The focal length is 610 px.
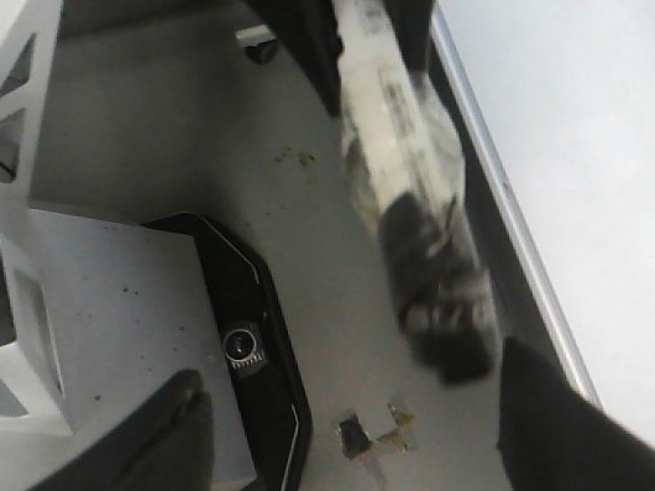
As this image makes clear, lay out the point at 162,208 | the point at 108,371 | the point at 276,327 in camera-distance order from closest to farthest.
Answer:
the point at 108,371 < the point at 276,327 < the point at 162,208

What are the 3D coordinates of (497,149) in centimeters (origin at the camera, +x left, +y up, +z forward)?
(-12.9, 7.3, 45.8)

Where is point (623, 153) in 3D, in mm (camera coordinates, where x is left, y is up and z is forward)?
(-184, 57, 375)

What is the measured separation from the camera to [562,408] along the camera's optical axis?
9.0 centimetres

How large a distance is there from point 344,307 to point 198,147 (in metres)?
0.418

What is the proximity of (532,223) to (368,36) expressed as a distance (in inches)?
12.93

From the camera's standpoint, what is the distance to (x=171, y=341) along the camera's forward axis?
2.459 ft

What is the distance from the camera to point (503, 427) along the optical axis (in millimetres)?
112

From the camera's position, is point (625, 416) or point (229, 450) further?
point (229, 450)

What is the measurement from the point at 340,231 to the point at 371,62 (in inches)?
38.99

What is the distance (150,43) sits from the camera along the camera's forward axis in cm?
124.3

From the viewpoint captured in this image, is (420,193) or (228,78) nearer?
(420,193)

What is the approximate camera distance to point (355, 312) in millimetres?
1090

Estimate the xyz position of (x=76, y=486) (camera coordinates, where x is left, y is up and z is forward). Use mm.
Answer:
(31, -29, 76)

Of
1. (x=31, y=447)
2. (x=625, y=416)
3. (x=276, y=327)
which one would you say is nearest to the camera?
(x=625, y=416)

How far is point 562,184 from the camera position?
41.3 cm

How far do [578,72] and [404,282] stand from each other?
33.1 cm

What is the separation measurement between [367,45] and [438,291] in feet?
0.198

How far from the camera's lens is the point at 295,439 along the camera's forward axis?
94.7cm

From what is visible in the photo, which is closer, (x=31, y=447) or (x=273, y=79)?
(x=31, y=447)

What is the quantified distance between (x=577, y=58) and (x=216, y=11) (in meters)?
1.017

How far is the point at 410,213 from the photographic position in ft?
0.418

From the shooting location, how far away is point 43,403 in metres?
0.455
